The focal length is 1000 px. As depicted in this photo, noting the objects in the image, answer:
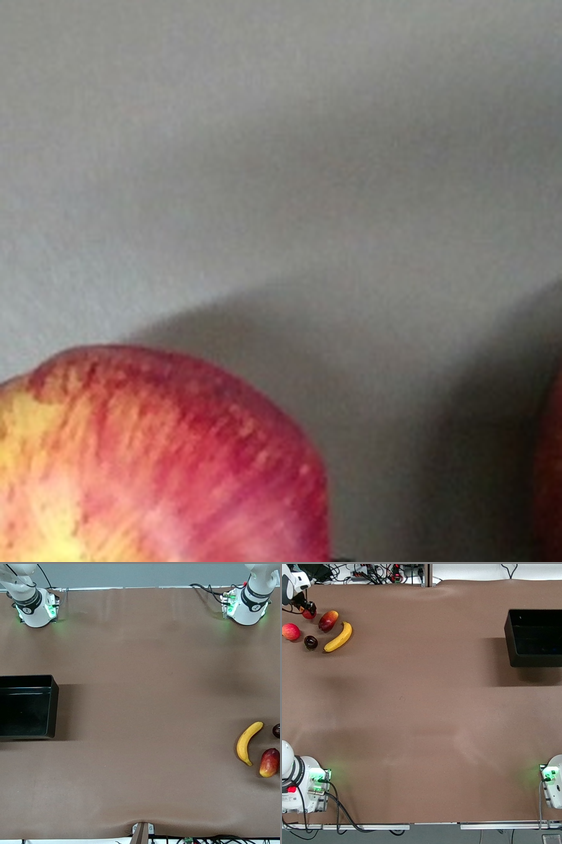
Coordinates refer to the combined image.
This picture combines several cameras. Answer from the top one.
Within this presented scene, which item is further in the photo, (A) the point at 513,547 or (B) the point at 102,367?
(A) the point at 513,547

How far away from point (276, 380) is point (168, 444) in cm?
8.1

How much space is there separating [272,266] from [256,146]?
2.6 cm

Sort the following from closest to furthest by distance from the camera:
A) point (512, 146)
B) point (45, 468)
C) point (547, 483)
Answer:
1. point (45, 468)
2. point (547, 483)
3. point (512, 146)

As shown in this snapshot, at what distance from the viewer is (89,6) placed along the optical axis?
0.688 feet

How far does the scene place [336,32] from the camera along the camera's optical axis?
20.9 cm

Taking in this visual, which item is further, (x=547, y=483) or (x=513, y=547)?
(x=513, y=547)

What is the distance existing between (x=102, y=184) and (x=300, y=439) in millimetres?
86

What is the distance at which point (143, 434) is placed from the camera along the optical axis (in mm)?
131

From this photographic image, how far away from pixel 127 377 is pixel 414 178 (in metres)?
0.092

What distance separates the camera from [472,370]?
8.21 inches

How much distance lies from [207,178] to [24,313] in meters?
0.049

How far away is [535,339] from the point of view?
0.683ft

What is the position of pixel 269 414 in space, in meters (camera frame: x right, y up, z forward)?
(-0.002, -0.019, 0.147)

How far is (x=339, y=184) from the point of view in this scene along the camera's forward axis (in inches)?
8.23

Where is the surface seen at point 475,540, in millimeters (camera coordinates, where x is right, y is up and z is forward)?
(39, -53, 209)

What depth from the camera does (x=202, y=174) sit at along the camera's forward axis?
21.0cm

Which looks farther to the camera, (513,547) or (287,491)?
(513,547)

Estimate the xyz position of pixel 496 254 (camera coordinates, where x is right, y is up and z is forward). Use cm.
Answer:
(4.3, 0.6, 20.8)

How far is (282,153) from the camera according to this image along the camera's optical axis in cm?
20.9

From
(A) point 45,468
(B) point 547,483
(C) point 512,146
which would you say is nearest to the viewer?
(A) point 45,468

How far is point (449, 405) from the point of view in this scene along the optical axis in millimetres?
209

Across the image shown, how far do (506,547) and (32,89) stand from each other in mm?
137
